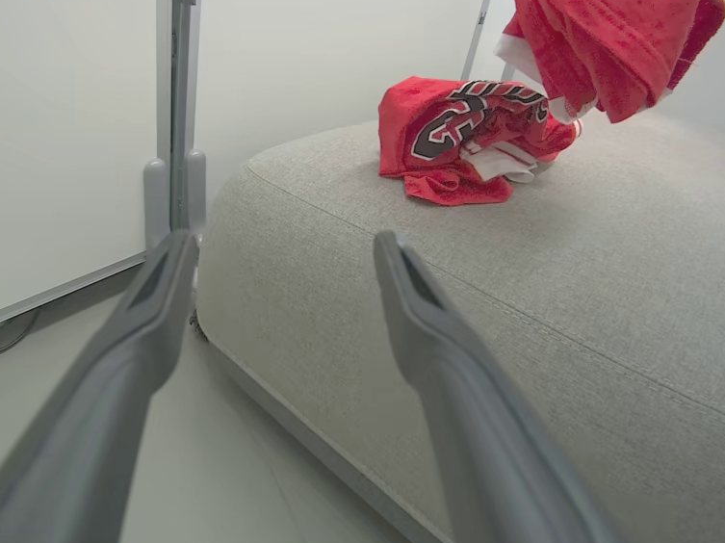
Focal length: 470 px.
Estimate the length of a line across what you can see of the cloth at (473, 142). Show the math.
True size ≈ 17.6 cm
Edge pixels: (380, 138), (565, 147)
Size in pixels = √((565 − 380)² + (147 − 138)²) = 185 px
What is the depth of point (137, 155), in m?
0.699
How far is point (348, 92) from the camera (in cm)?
105.6
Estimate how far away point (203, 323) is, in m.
0.569
